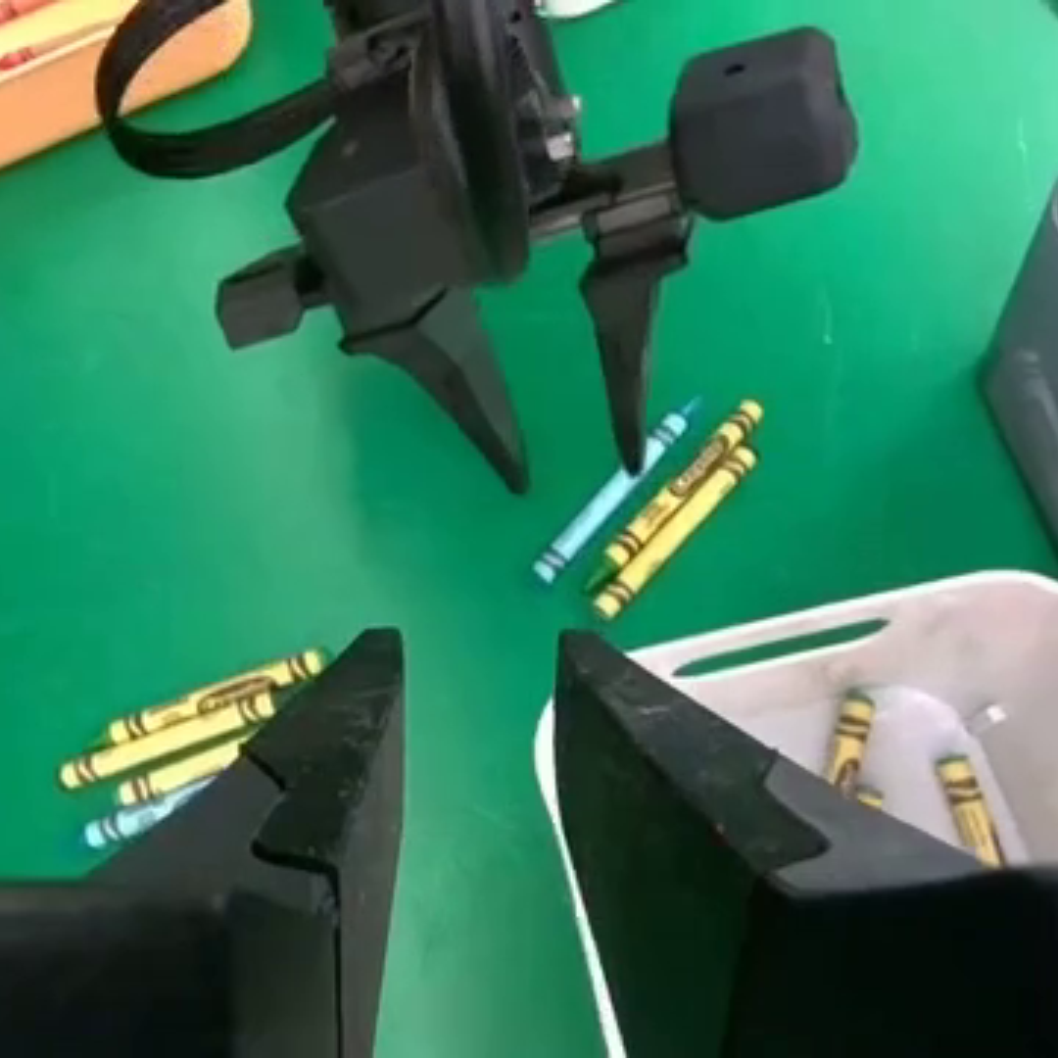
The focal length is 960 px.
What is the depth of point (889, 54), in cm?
39.2
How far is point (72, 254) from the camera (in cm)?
42.9
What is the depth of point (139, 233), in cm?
42.7
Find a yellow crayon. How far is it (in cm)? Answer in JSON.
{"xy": [624, 589], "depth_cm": 31.5}
